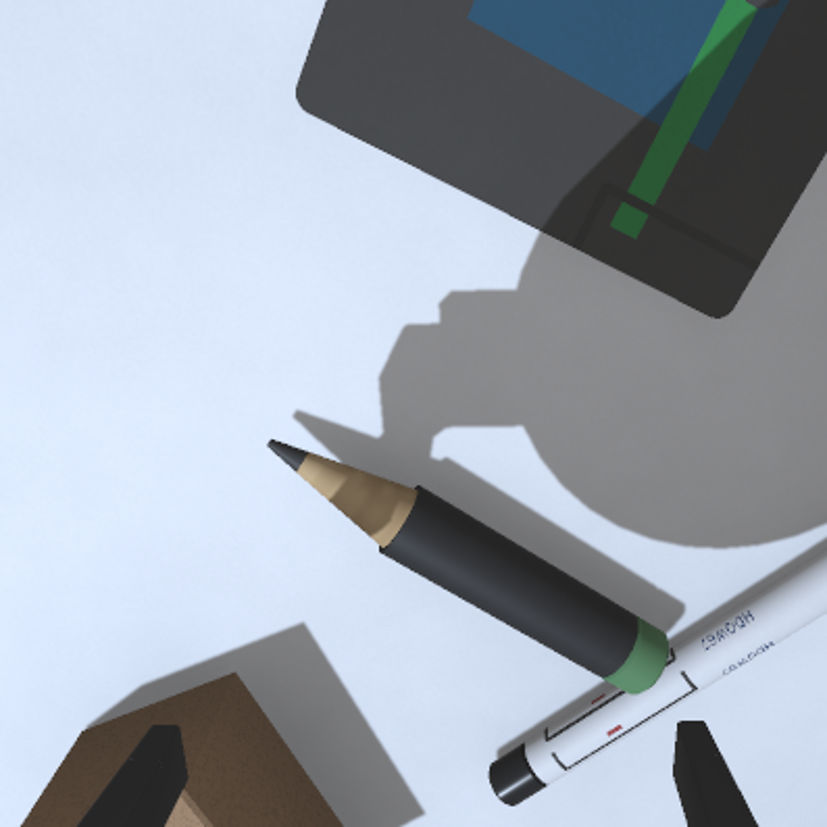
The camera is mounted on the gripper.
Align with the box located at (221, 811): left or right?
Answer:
Left.
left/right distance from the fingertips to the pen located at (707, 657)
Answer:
Right: 5.5 centimeters.
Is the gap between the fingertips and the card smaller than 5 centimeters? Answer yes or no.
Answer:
No.
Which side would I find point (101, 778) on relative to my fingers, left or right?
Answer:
Left.
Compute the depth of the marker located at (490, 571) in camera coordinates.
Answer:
15.4 centimeters.
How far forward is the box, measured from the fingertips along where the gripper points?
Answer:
2.3 centimeters.
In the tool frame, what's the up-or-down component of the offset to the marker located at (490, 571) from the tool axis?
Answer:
Up: 1.0 centimeters.
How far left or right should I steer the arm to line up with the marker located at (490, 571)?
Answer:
Right: 0.9 centimeters.
